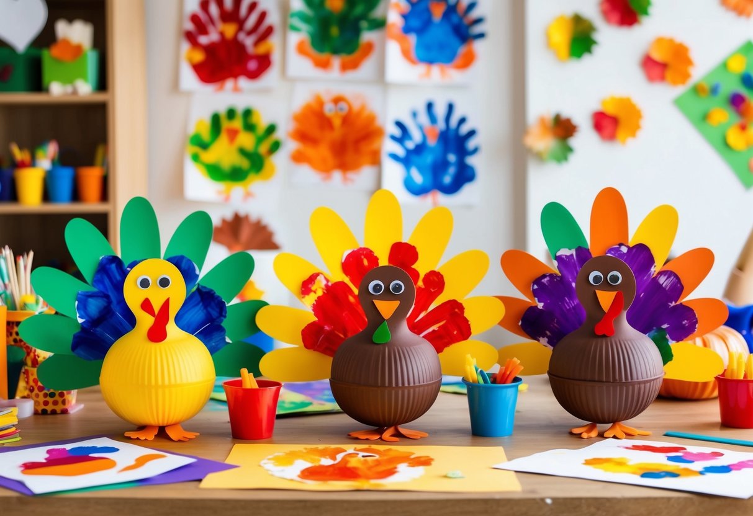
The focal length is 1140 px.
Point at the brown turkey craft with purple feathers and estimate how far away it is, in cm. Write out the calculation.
Location: (606, 355)
Endpoints: (604, 255), (606, 436)
Apparent size = √((606 − 604)² + (436 − 255)²) = 181 px
Physical size ≈ 19.3 cm
Depth = focal length × physical size ÷ apparent size = 1140 × 19.3 ÷ 181 = 121.6 cm
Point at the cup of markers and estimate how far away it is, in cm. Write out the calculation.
Location: (492, 398)
Endpoints: (491, 436), (492, 374)
Apparent size = √((492 − 491)² + (436 − 374)²) = 62 px
Physical size ≈ 6.7 cm
Depth = focal length × physical size ÷ apparent size = 1140 × 6.7 ÷ 62 = 123.2 cm
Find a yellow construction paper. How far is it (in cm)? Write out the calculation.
Location: (370, 467)
Endpoints: (207, 476), (514, 474)
Apparent size = √((514 − 207)² + (476 − 474)²) = 307 px
Physical size ≈ 30.0 cm
Depth = focal length × physical size ÷ apparent size = 1140 × 30.0 ÷ 307 = 111.4 cm
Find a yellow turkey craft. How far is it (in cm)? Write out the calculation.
Location: (145, 319)
Endpoints: (35, 287), (261, 350)
Apparent size = √((261 − 35)² + (350 − 287)²) = 235 px
Physical size ≈ 25.7 cm
Depth = focal length × physical size ÷ apparent size = 1140 × 25.7 ÷ 235 = 124.7 cm
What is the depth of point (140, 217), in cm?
128.9
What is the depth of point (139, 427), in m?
1.26
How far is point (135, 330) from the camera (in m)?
1.22
